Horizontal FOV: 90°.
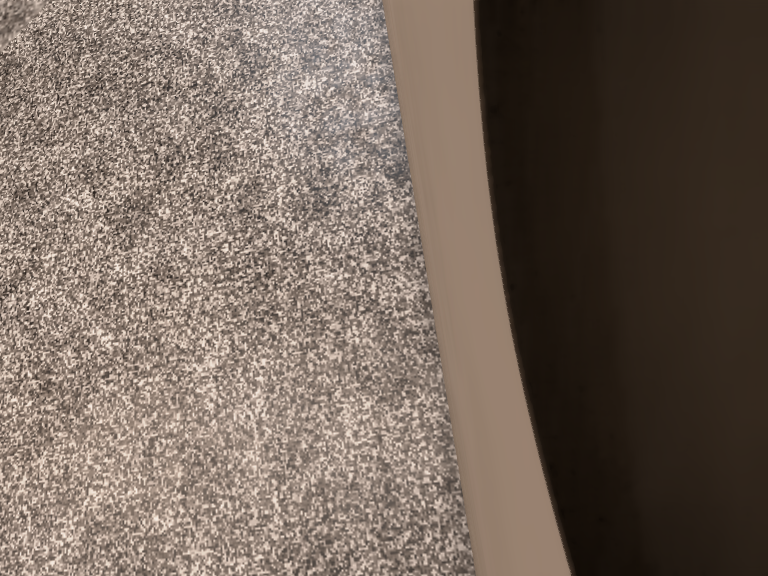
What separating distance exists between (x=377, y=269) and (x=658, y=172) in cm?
60.1

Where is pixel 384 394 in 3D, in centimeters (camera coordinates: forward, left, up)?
(66.3, -0.1, -18.4)

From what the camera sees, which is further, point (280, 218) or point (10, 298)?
point (10, 298)

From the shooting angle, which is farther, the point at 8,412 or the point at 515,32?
the point at 8,412

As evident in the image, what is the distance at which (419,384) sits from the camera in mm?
658

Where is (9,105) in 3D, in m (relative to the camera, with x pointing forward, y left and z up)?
(0.915, 0.895, 0.436)

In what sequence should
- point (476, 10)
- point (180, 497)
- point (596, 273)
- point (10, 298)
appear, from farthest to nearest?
1. point (10, 298)
2. point (180, 497)
3. point (476, 10)
4. point (596, 273)

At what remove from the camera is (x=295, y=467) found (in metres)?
0.661

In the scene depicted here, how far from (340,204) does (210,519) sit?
23.98 inches

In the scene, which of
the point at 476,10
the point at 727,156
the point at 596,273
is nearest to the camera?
the point at 727,156

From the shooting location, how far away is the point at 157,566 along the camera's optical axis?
26.03 inches

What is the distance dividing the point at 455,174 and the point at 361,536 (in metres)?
0.726

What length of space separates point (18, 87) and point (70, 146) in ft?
0.800

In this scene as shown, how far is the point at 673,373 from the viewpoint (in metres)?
0.124

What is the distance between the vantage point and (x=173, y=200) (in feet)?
2.622

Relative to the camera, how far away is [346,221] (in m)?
0.736

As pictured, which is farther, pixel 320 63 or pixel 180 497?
pixel 320 63

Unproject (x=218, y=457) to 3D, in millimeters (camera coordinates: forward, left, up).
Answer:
(683, 295, -302)

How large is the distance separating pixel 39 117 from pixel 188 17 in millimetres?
419

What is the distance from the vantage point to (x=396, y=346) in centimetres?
67.6

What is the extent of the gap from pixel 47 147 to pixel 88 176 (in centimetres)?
14.4

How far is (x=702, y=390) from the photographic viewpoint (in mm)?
111

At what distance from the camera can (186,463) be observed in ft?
2.260
